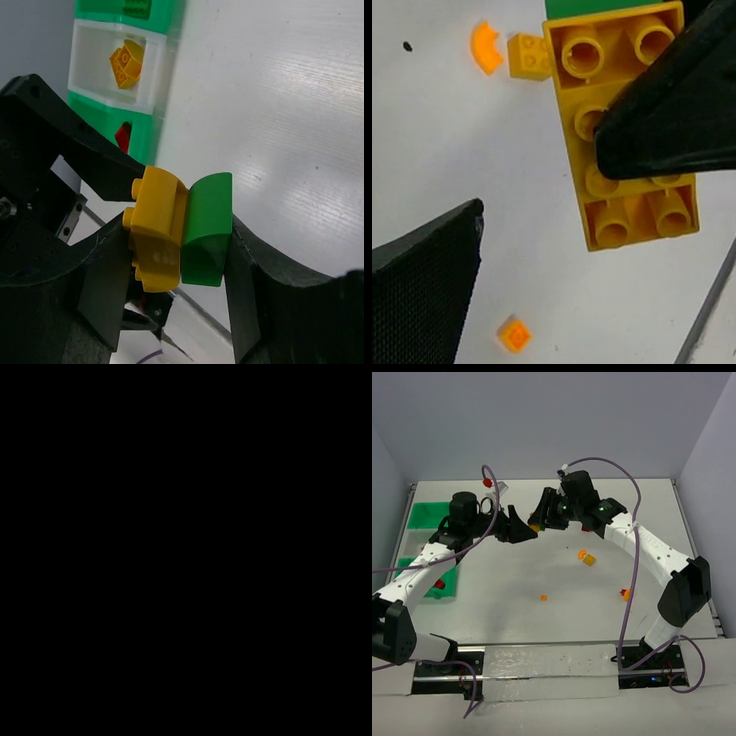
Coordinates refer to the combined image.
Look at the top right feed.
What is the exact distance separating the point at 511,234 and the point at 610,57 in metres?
0.293

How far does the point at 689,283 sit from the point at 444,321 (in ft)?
1.318

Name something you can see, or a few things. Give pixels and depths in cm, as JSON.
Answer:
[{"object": "yellow brick", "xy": [582, 83], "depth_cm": 11.3}]

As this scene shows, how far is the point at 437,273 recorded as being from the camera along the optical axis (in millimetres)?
122

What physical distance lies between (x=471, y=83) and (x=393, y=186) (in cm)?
9.9

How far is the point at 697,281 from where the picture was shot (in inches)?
19.51

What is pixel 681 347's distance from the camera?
0.470m

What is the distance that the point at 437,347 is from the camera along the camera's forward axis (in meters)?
0.123

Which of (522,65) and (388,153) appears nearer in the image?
(388,153)

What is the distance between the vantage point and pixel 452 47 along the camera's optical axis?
39.5cm

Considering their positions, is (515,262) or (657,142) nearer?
(657,142)

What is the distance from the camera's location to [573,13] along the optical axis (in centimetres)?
11.6

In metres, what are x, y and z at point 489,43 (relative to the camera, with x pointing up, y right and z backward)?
(0.110, -0.050, -0.408)

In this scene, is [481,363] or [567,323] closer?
[481,363]

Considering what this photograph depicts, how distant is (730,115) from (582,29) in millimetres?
37

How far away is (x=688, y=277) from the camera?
1.607ft

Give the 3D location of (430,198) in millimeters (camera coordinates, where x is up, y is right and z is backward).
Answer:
(-11, -83, -366)

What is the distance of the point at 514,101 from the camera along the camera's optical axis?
0.416 metres
